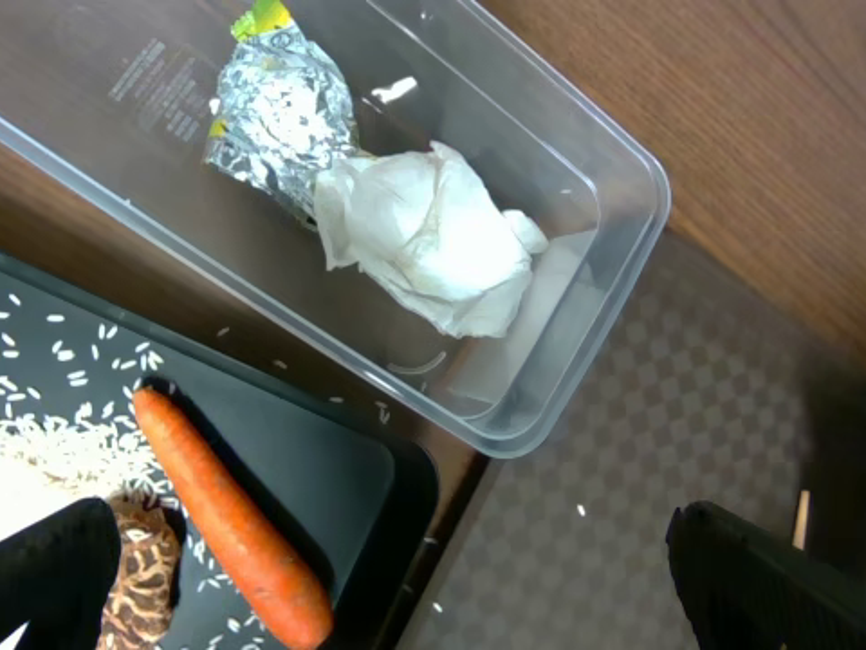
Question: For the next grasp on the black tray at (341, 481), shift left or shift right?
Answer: Going by the photo, left.

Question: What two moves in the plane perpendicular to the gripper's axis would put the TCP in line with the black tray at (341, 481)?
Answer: You'd move 2.8 cm left and 12.3 cm down.

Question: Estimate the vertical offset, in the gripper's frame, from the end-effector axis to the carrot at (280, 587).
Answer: Shift 14.1 cm down.

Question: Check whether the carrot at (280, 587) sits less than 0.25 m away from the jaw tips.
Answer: yes

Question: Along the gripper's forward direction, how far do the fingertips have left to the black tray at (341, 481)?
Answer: The black tray at (341, 481): 15.4 cm.

